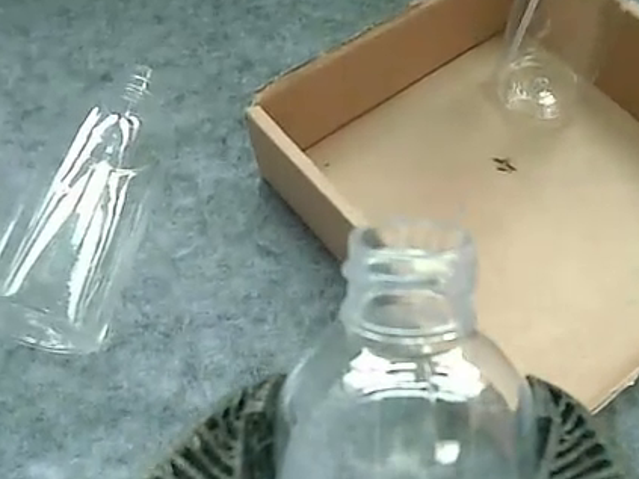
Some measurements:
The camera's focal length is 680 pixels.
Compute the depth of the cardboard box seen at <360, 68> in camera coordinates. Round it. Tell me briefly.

The z-distance from the camera to the cardboard box seen at <360, 68> is 0.27 m.

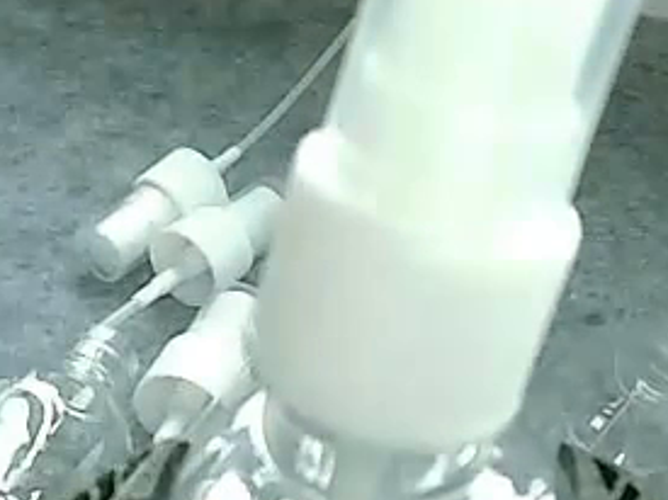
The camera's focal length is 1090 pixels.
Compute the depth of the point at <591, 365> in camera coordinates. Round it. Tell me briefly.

The z-distance from the camera to the point at <591, 365> is 0.28 m.

